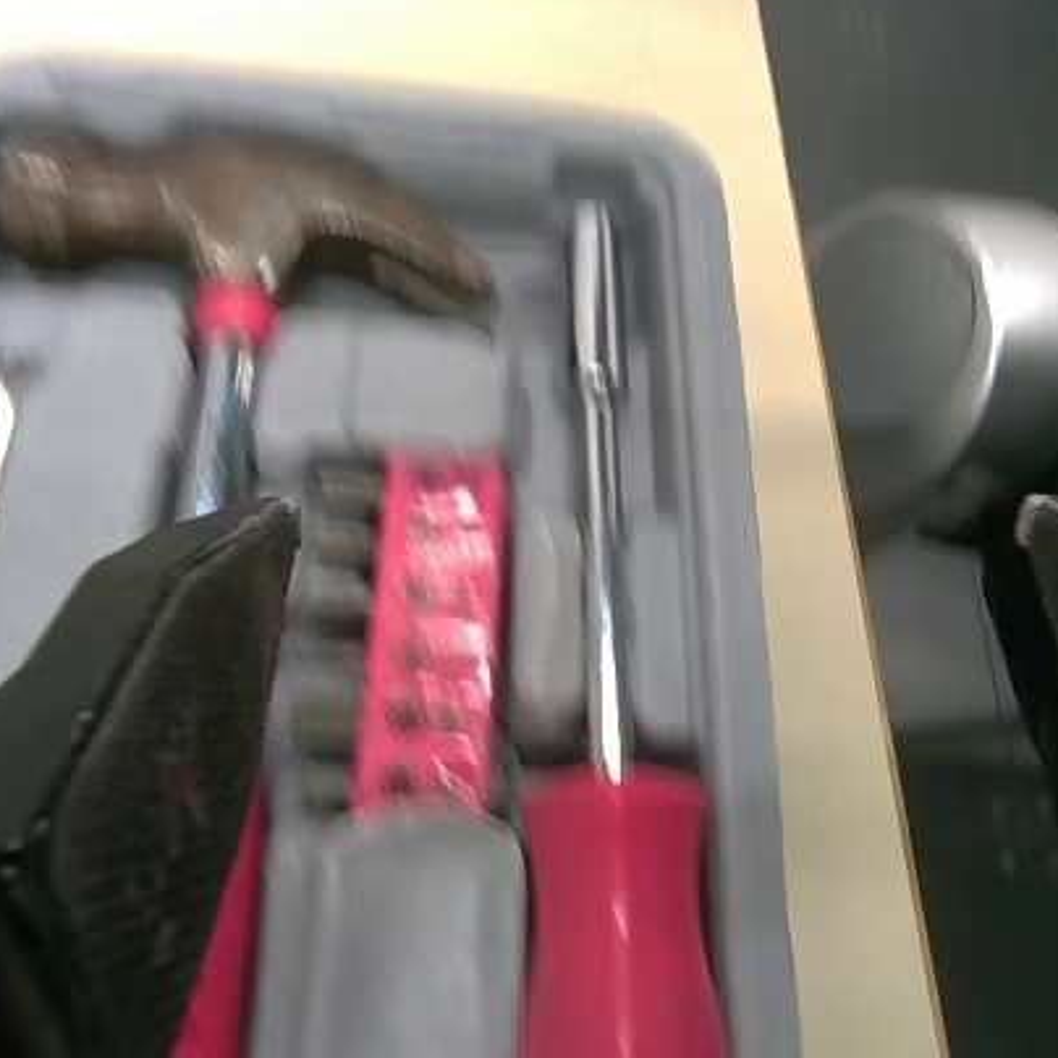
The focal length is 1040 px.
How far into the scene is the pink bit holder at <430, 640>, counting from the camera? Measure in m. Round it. About 0.13 m.
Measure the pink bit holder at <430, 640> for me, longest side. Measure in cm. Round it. That's around 4 cm.
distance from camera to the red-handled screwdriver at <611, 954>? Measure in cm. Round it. 11 cm from the camera.
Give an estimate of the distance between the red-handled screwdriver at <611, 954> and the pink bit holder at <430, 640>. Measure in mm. Roughly 42 mm in a straight line.
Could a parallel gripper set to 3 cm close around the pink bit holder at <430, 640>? yes
